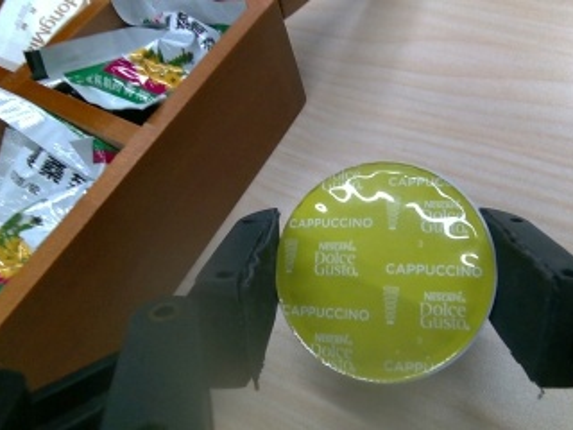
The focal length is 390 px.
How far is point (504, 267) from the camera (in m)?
0.084
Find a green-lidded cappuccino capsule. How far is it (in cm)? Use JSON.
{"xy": [387, 275], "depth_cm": 8.3}
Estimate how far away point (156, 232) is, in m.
0.124
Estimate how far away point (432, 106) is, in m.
0.167
